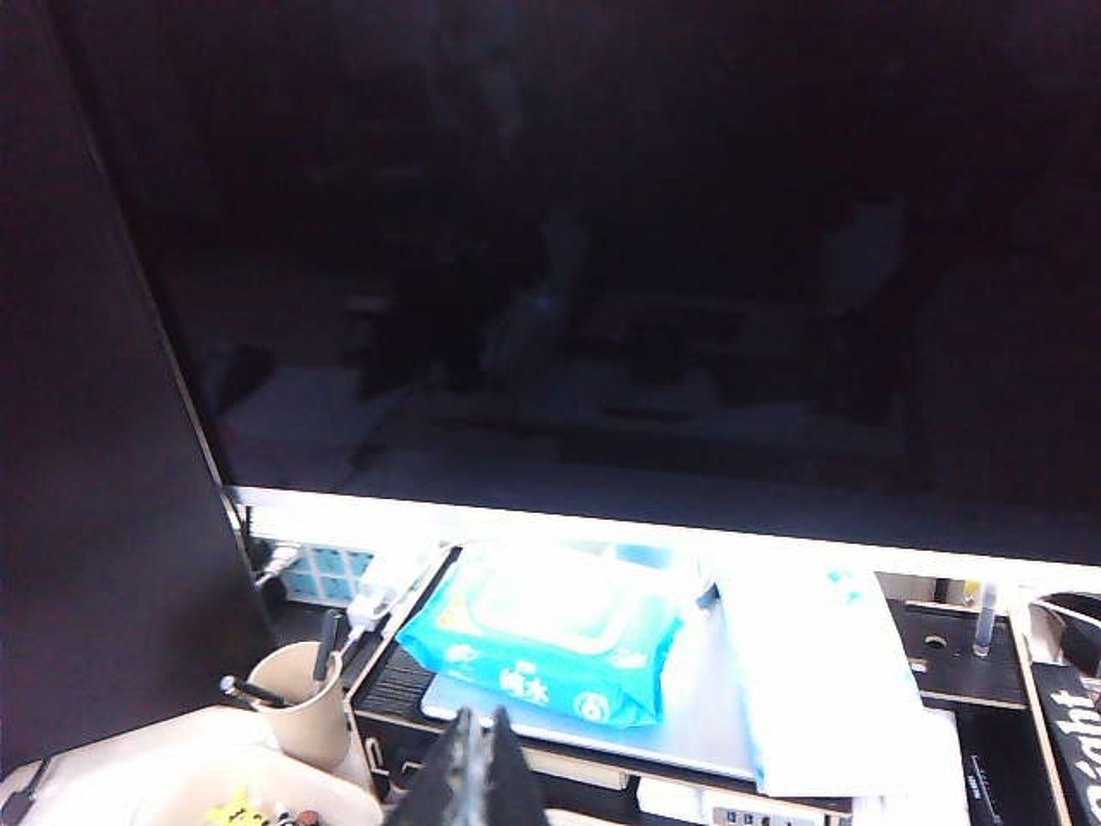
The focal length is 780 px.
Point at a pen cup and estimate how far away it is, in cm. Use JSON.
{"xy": [312, 727], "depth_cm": 64.3}
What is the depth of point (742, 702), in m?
0.551
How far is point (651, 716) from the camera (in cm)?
53.1
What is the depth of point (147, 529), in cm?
59.5
